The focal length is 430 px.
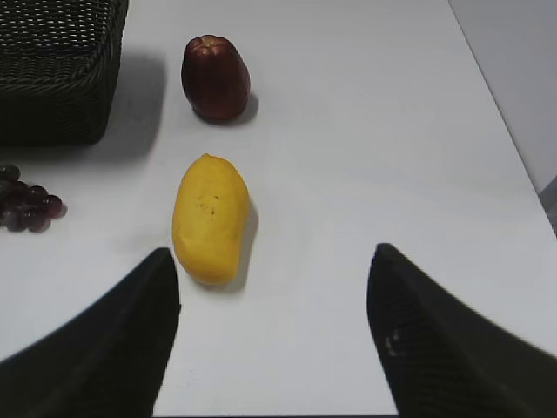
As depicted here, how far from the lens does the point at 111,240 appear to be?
402 mm

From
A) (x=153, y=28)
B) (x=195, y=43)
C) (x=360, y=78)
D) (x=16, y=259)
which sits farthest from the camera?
(x=153, y=28)

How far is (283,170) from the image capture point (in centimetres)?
44.8

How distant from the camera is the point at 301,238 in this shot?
0.395 meters

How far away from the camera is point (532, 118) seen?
0.443m

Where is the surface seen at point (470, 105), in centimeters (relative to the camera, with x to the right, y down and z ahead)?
(22.0, -10.1, 49.9)

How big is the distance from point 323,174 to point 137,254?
0.644ft

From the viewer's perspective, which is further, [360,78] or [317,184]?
[360,78]

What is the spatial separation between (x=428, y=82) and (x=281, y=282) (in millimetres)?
323

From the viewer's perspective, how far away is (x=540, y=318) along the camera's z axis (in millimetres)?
337

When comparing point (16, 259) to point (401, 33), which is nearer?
point (16, 259)

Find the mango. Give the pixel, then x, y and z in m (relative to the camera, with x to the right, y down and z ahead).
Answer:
(210, 218), at (-0.057, 0.020, 0.349)

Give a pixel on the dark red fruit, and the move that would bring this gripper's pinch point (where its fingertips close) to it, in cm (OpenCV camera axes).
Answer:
(215, 77), offset (-6.7, -14.7, 32.9)

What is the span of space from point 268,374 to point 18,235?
0.891ft

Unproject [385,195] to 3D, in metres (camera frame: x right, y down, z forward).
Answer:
(0.103, 0.002, 0.420)

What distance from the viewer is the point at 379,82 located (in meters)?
0.532

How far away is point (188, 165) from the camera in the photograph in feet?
1.488

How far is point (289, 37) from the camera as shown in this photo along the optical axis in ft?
1.970

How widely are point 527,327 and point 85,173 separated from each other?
43.2cm
